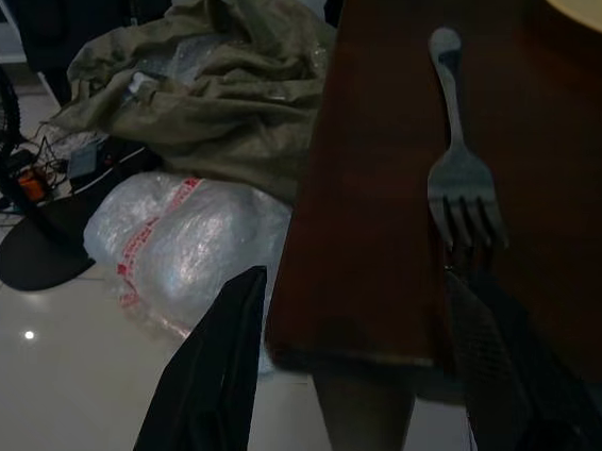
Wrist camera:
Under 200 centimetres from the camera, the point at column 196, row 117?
Yes
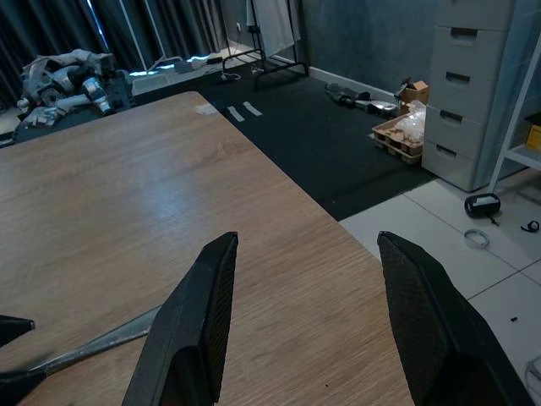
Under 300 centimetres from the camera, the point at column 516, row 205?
Yes
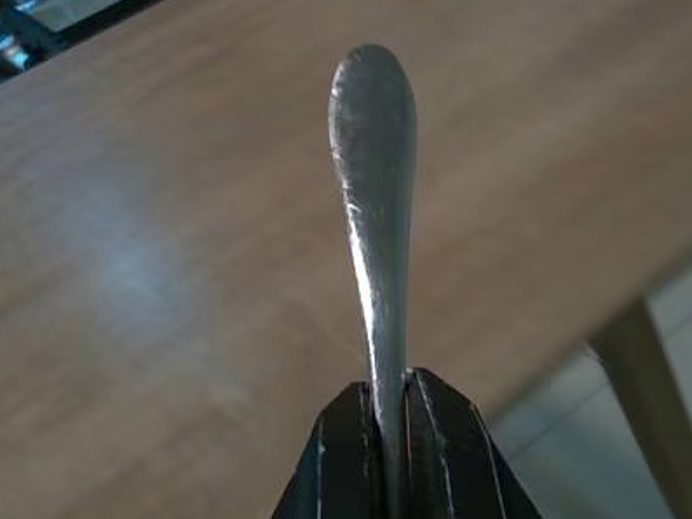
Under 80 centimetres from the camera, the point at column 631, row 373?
Yes
